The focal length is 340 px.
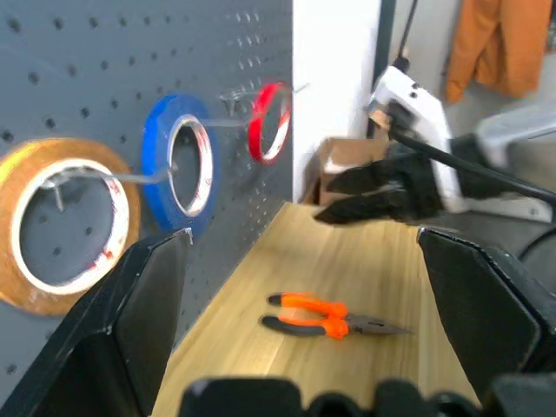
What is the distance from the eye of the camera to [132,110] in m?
0.236

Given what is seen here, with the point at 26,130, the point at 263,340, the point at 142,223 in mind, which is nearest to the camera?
the point at 26,130

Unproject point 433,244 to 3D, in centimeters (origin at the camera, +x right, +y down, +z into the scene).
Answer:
(4.5, 1.0, 9.9)

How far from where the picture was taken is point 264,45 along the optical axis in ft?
1.366

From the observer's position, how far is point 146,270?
0.241 feet

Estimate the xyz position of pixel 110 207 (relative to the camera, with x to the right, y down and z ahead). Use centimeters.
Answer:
(-11.1, -0.2, 22.7)

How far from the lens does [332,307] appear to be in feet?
1.253

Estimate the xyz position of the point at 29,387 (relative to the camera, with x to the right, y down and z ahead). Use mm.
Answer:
(-40, 28, 54)

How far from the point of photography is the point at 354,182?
314 millimetres

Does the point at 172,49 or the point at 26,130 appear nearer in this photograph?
the point at 26,130

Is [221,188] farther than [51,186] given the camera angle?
Yes

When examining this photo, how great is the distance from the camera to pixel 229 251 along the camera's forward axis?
0.424 meters

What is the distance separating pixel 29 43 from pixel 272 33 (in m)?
0.319

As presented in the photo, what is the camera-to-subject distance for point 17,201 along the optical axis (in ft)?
0.556

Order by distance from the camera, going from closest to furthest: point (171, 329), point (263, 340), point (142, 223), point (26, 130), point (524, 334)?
point (524, 334)
point (171, 329)
point (26, 130)
point (142, 223)
point (263, 340)

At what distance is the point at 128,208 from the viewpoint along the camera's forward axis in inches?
9.28

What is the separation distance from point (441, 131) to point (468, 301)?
18.5 cm

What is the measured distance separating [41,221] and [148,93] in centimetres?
11.7

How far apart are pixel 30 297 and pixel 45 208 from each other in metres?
0.048

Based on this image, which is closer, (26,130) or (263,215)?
(26,130)

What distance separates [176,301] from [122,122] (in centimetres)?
17.7

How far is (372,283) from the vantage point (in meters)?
0.429

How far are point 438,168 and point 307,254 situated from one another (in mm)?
263
